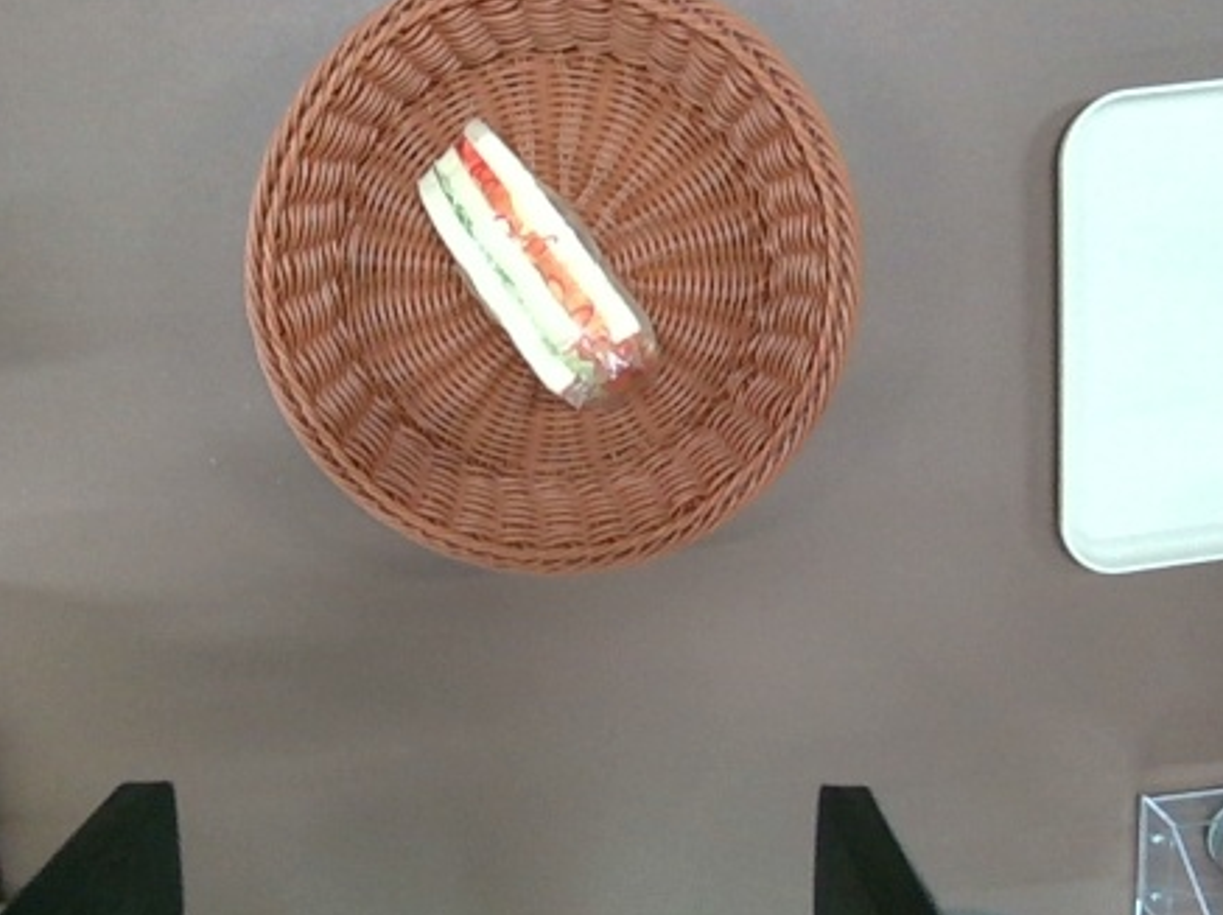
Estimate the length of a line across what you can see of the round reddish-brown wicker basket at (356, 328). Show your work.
Actual size: about 28.9 cm
Opposite edges: (247, 263), (857, 263)
Apparent size = 857 - 247 = 610 px
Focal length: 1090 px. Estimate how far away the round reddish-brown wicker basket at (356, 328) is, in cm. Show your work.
Distance = focal length * actual size / apparent size = 1090 * 28.9 / 610 = 51.6 cm
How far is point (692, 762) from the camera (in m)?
0.648
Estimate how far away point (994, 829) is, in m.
0.670
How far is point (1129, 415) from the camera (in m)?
0.606
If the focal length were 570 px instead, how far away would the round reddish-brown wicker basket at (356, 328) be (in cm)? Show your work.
Distance = focal length * actual size / apparent size = 570 * 28.9 / 610 = 27.0 cm
